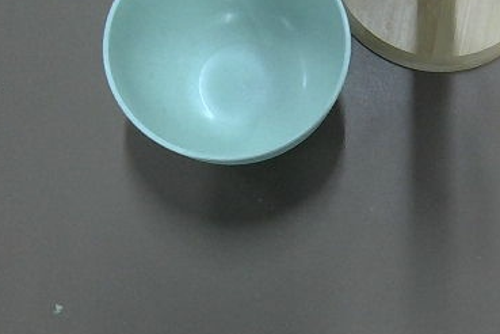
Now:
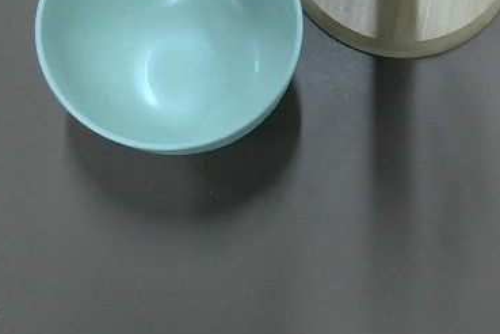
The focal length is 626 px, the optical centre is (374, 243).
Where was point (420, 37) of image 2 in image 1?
[458, 52]
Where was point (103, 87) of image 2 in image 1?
[162, 101]
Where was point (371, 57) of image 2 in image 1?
[411, 72]
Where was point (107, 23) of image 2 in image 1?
[166, 41]
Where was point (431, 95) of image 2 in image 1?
[468, 108]
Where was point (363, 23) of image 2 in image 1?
[404, 40]
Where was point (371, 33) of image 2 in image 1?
[411, 49]
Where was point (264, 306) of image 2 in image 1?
[310, 307]
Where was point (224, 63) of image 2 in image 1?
[273, 78]
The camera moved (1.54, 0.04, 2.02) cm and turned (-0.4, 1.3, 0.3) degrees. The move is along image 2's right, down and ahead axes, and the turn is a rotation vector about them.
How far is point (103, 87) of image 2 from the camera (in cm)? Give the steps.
Match in image 1: (162, 101)
Lens distortion: small
Corrected for the turn = (162, 101) rotated by (0.4, -1.3, -0.3) degrees = (145, 96)
Shift in x = 145 - 103 = 42 px
Pixels from centre = 145 - 374 = -229 px
Depth = (focal length * move right - pixels from centre * move ahead) / shift = (626 * 1.54 - (-229) * 2.02) / 42 = (964.04 - (-462.58)) / 42 = 1426.62 / 42 = 34.0 cm
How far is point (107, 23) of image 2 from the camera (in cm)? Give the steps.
Match in image 1: (166, 41)
Lens distortion: small
Corrected for the turn = (166, 41) rotated by (0.4, -1.3, -0.3) degrees = (149, 36)
Shift in x = 149 - 107 = 42 px
Pixels from centre = 149 - 374 = -225 px
Depth = (focal length * move right - pixels from centre * move ahead) / shift = (626 * 1.54 - (-225) * 2.02) / 42 = (964.04 - (-454.5)) / 42 = 1418.54 / 42 = 33.8 cm
